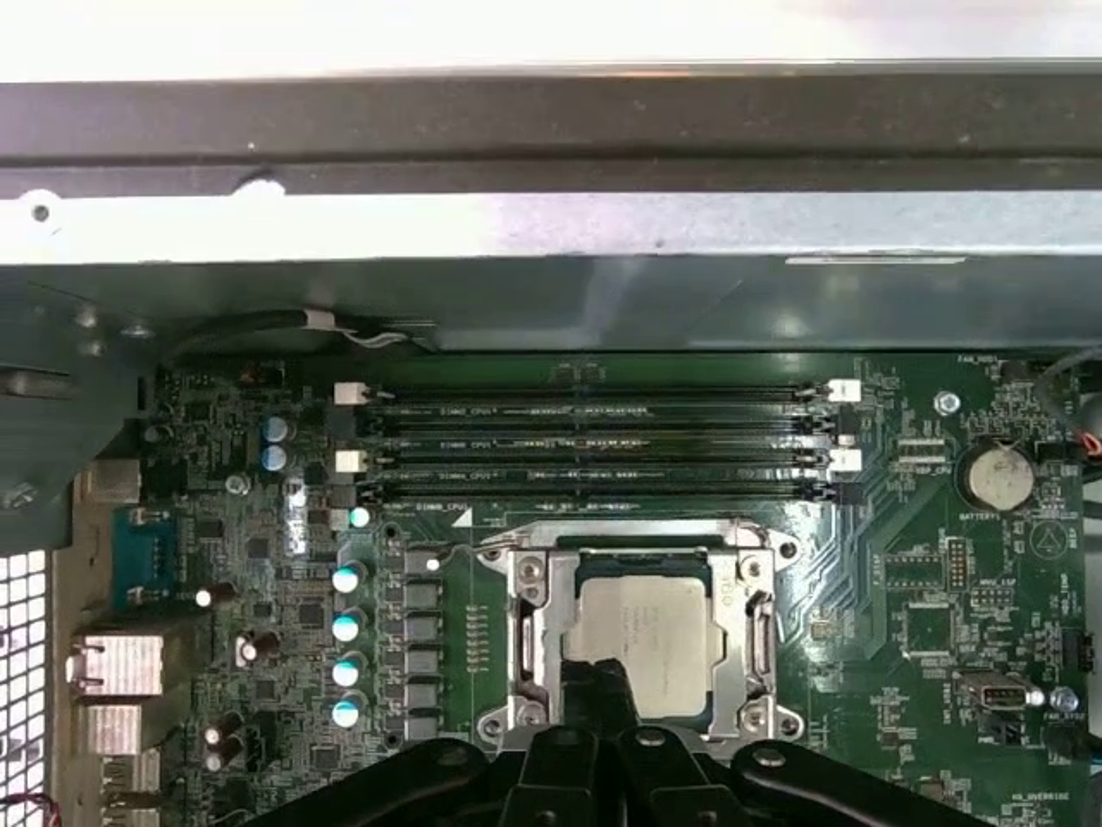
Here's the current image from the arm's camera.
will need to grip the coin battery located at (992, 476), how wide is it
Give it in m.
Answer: 0.024 m
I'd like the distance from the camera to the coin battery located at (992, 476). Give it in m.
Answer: 0.211 m
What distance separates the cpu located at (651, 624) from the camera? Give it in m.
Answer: 0.207 m
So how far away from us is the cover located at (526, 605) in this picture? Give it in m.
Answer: 0.213 m
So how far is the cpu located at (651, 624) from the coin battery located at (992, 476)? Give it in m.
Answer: 0.117 m
